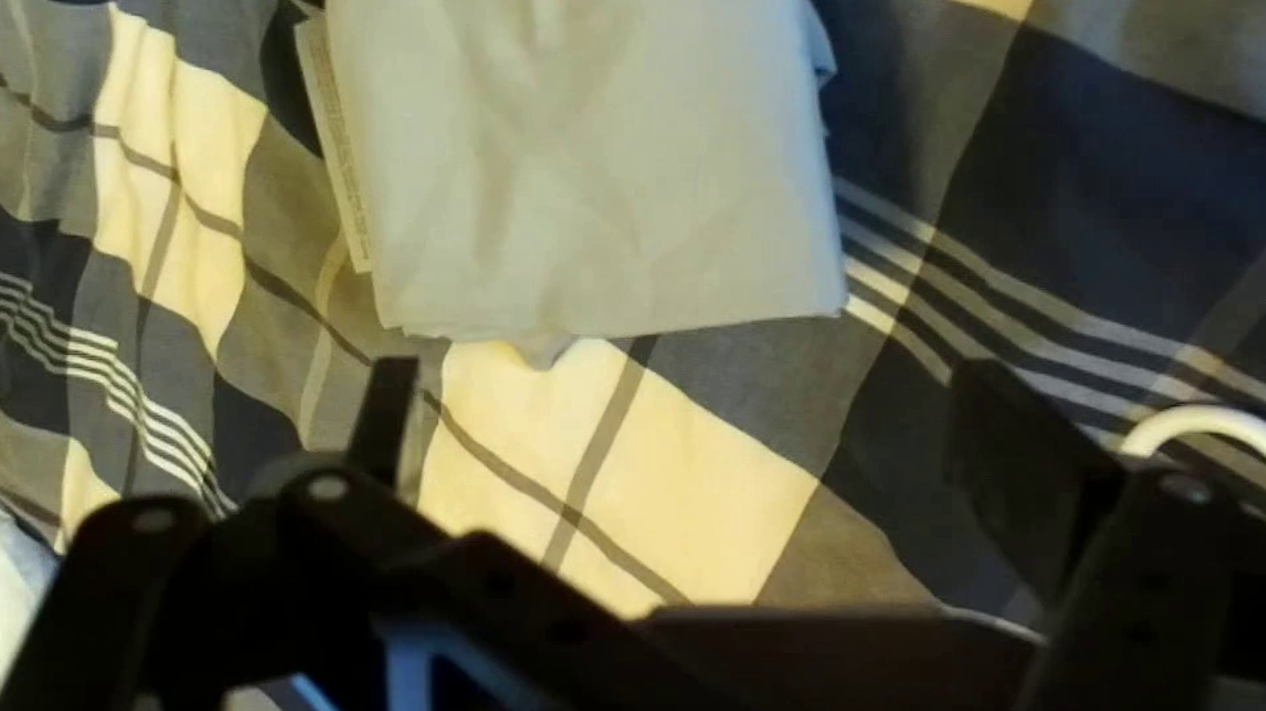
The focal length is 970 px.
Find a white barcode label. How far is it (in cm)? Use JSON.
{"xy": [308, 33], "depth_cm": 38.9}
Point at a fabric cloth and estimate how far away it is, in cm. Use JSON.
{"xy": [1071, 0], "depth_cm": 24.8}
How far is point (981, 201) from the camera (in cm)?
27.2
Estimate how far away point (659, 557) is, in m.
0.38
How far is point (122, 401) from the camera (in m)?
0.62
